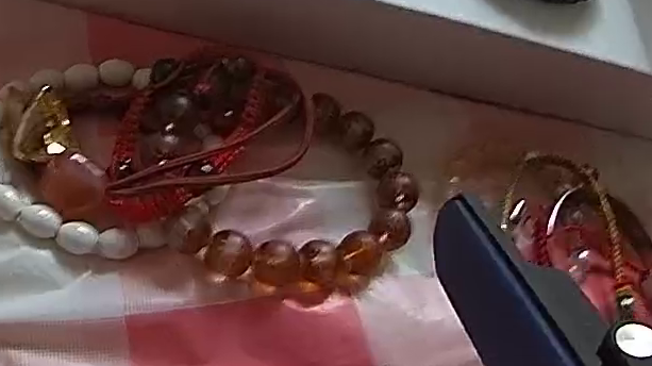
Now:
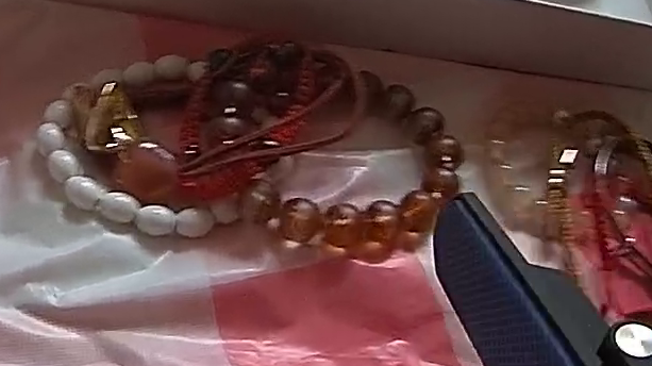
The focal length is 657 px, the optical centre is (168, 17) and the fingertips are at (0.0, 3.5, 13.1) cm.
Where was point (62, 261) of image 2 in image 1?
out of view
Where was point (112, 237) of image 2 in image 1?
[30, 252]
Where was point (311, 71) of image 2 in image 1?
[261, 91]
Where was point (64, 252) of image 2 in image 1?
out of view
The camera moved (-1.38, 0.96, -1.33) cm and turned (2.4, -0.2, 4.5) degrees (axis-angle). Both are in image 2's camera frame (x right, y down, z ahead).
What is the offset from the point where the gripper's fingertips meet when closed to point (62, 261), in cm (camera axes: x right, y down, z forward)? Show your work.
In image 1: out of view, so can't triangulate
Depth by eye: about 15.6 cm
Right of the camera: about -2.7 cm
Down from the camera: about 6.2 cm
Offset = (right, down, depth) - fingertips = (-2.7, 6.2, 15.6) - (0.0, 3.5, 13.1) = (-2.7, 2.7, 2.5) cm
Between the fingers? no
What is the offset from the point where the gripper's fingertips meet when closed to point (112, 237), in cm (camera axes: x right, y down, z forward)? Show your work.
In image 1: (30, 252)
Lens distortion: noticeable, but triangulation still works here
Corrected for the turn = (30, 252) rotated by (-2.4, 0.2, -4.5) degrees = (50, 294)
Disparity in x = 50 - 112 = -62 px
Pixels from centre = 50 - 168 = -118 px
Depth = (focal length * move right - pixels from centre * move ahead) / disparity = (657 * (-1.38) - (-118) * (-1.33)) / (-62) = (-906.66 - 156.94) / (-62) = -1063.6 / (-62) = 17.2 cm
Right of the camera: about -1.5 cm
Down from the camera: about 6.0 cm
Offset = (right, down, depth) - fingertips = (-1.5, 6.0, 17.2) - (0.0, 3.5, 13.1) = (-1.5, 2.5, 4.1) cm
Between the fingers? no
